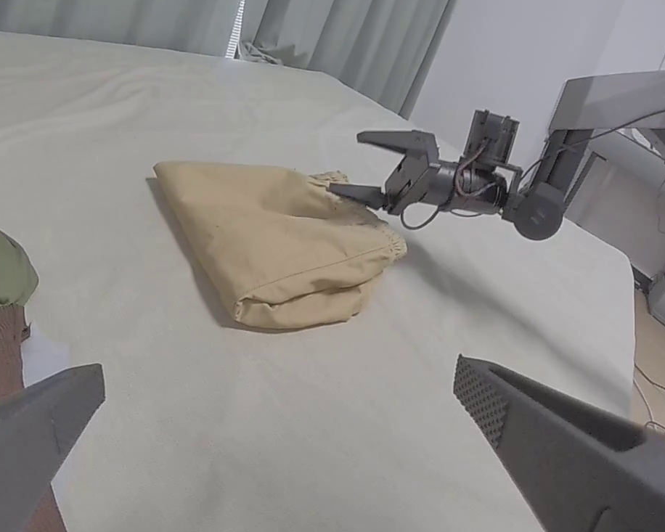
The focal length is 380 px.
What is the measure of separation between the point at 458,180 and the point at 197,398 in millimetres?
351

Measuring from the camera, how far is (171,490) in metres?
0.209

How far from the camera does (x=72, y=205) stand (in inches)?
13.21

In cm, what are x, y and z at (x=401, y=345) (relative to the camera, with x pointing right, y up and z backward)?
(7.2, -8.4, -40.0)

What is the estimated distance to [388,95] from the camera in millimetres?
2007

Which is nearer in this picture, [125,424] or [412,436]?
[125,424]

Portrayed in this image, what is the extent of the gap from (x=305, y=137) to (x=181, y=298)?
0.552 meters

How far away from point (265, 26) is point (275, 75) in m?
0.276

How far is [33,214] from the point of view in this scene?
300 mm

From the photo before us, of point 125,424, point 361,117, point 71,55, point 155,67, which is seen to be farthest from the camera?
point 361,117

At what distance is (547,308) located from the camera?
0.583m

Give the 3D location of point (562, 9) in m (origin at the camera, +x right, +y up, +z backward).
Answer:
(1.325, 1.296, -1.598)

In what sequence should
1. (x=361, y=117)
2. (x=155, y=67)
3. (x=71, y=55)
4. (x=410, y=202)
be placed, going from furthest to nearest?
(x=361, y=117)
(x=155, y=67)
(x=71, y=55)
(x=410, y=202)

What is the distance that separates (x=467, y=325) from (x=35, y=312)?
45.9 centimetres

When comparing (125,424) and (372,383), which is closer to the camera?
(125,424)

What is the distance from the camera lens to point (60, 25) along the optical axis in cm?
76.5

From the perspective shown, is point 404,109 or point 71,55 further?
point 404,109

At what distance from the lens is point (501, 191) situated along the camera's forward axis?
438 mm

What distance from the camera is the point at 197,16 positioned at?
1047 mm

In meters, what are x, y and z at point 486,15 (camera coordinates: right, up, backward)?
(0.937, 1.359, -1.785)

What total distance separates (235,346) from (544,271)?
61.1cm

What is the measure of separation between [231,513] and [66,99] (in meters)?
0.648

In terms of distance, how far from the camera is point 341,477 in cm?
26.5
